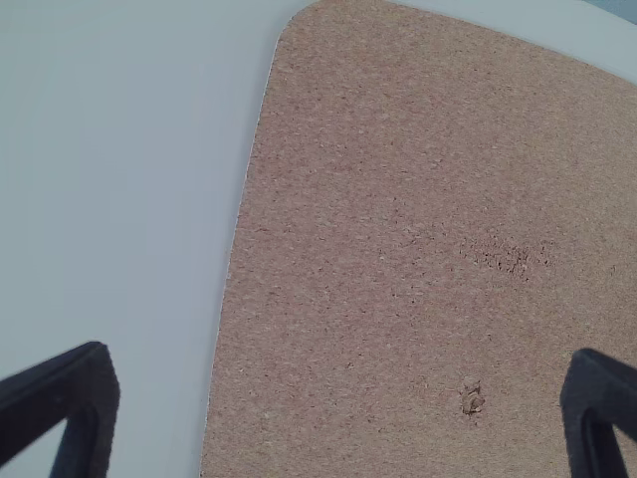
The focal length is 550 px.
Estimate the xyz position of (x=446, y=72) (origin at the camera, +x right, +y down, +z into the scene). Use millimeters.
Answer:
(51, -87, 255)

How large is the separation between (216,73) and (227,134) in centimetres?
3.2

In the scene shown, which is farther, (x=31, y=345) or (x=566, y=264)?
(x=566, y=264)

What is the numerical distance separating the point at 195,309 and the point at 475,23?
0.201 meters

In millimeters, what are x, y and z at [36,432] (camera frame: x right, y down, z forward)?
(-44, 26, 63)

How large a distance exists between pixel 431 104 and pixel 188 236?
0.129 meters

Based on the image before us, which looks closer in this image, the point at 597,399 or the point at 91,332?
the point at 597,399

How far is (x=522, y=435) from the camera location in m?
0.248

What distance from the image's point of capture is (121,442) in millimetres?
226

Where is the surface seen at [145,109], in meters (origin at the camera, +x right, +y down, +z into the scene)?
(-0.093, -0.066, 0.236)

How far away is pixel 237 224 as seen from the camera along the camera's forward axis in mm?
237

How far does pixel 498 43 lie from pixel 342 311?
15.9cm

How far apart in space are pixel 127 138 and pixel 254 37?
7.7 centimetres

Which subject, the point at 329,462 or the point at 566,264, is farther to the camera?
the point at 566,264

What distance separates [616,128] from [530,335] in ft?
0.417

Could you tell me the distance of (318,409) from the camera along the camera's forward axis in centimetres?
23.6

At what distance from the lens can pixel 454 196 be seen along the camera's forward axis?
25.0cm

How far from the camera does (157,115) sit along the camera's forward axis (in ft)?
0.777

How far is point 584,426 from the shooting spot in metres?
0.085

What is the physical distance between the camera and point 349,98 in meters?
0.247

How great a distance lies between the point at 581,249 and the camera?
257 millimetres
